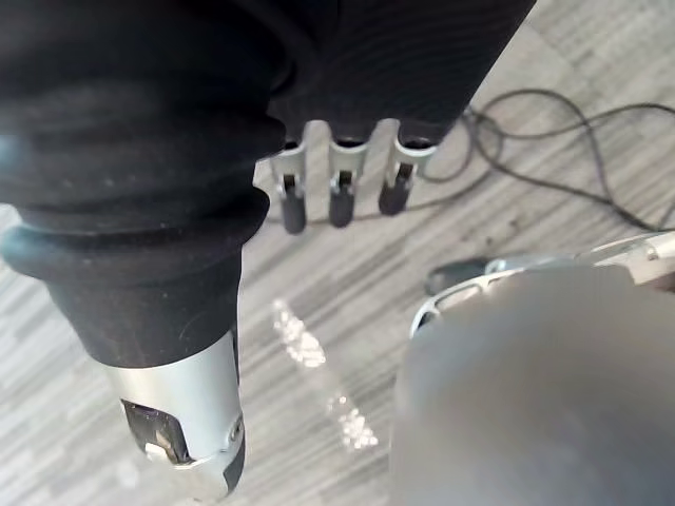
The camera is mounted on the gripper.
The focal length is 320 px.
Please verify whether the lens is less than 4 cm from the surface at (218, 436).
No.
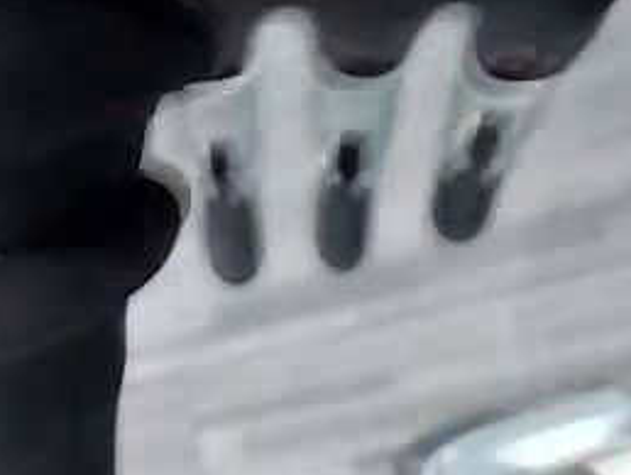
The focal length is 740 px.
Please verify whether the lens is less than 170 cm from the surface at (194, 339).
Yes.
